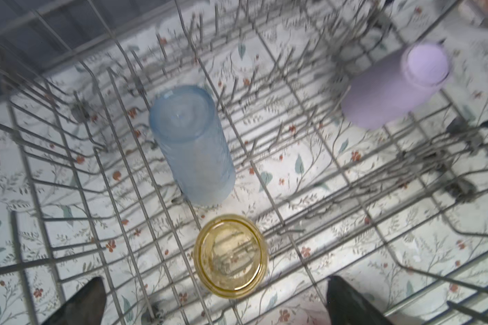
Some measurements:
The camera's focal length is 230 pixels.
Should you shift left or right to be lined up with the dish rack at pixel [85, 136]? -> left
Compute the left/right, up/down and forward/back components of the move to the blue cup at pixel [184, 122], in the hand frame. Use centimetres. Leave out the unit. Positive means right and down and forward. -> -2.6, -1.9, +14.5
fingertips to the dish rack at pixel [85, 136], forward component along the gripper's axis only in centimetres? Leave out the unit. -> 33.0
